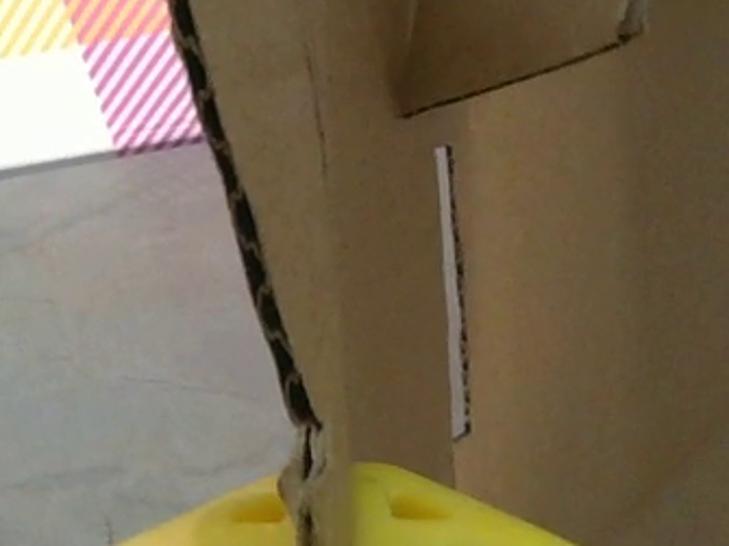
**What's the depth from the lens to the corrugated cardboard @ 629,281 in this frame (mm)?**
Around 190 mm.

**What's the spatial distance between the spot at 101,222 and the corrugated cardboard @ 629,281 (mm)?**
Somewhere around 378 mm.

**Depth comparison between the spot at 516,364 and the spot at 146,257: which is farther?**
The spot at 146,257 is further.

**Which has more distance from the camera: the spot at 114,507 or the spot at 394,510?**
It's the spot at 114,507.

